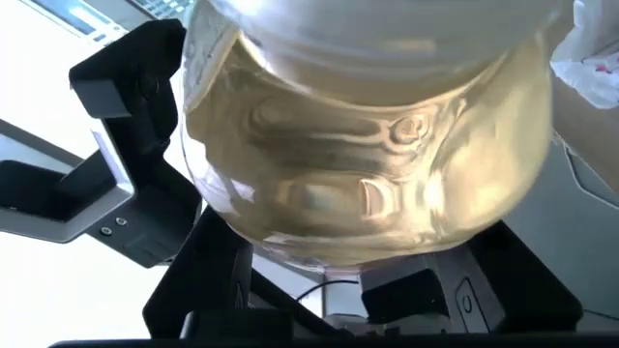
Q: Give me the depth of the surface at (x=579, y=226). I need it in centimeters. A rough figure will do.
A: It's roughly 108 cm from the lens.
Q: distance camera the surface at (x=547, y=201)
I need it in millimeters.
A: About 1211 mm.
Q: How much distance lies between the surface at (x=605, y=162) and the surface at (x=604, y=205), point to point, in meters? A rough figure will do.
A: The distance is about 0.85 m.
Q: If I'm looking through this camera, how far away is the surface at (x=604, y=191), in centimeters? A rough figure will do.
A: 109 cm, roughly.
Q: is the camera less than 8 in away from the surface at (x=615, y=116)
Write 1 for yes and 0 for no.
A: 0
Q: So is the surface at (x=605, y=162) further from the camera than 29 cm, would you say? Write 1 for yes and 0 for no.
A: 1
